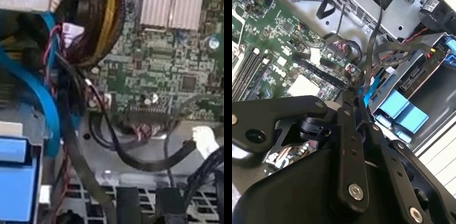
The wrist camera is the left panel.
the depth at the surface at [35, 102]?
24.1 cm
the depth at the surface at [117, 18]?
25.0 cm
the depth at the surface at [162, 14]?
32.1 cm
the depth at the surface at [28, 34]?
25.7 cm
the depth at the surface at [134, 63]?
33.7 cm
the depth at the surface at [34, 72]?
25.9 cm
